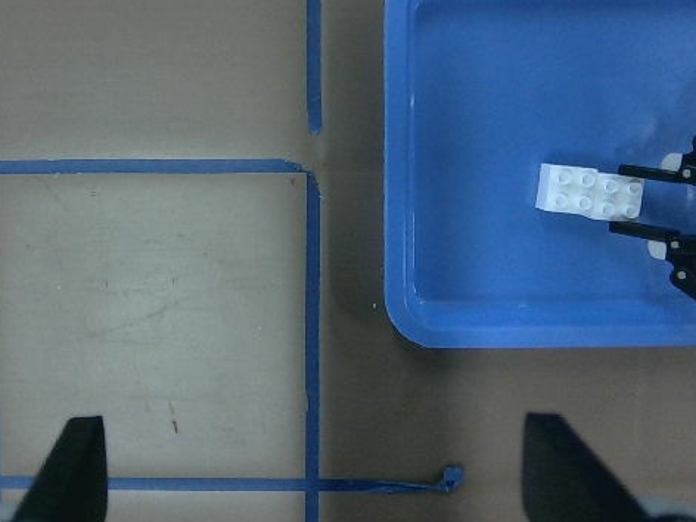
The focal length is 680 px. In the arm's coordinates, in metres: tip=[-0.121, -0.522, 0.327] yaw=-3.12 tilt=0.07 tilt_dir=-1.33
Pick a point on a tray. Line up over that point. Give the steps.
Tray: pixel (469, 40)
Spot straight below the gripper: (293, 234)
Error right in the picture ~ 0.126 m
Error up in the picture ~ 0.135 m
Picture right, in the arm's axes = (cos(yaw), sin(yaw)) = (cos(-3.12), sin(-3.12)) = (-1.000, -0.022)
Picture up, in the arm's axes = (-sin(yaw), cos(yaw)) = (0.022, -1.000)
Move = error right * picture right + error up * picture up = 0.126 * (-1.000, -0.022) + 0.135 * (0.022, -1.000) = (-0.123, -0.138) m
Target = tip + move = (-0.121, -0.522) + (-0.123, -0.138) = (-0.244, -0.660) m
Length of the move = sqrt((-0.123)**2 + (-0.138)**2) = 0.185 m
Lined up to begin with (within 0.02 m)? 0.185 >= 0.02, so no
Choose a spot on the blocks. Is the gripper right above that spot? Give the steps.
Blocks: pixel (592, 193)
Spot straight below the gripper: (293, 234)
Error right in the picture ~ 0.204 m
Error up in the picture ~ 0.028 m
Picture right, in the arm's axes = (cos(yaw), sin(yaw)) = (cos(-3.12), sin(-3.12)) = (-1.000, -0.022)
Picture up, in the arm's axes = (-sin(yaw), cos(yaw)) = (0.022, -1.000)
Move = error right * picture right + error up * picture up = 0.204 * (-1.000, -0.022) + 0.028 * (0.022, -1.000) = (-0.203, -0.032) m
Target = tip + move = (-0.121, -0.522) + (-0.203, -0.032) = (-0.324, -0.554) m
Length of the move = sqrt((-0.203)**2 + (-0.032)**2) = 0.206 m
Lined up (within 0.02 m)? 0.206 >= 0.02, so no
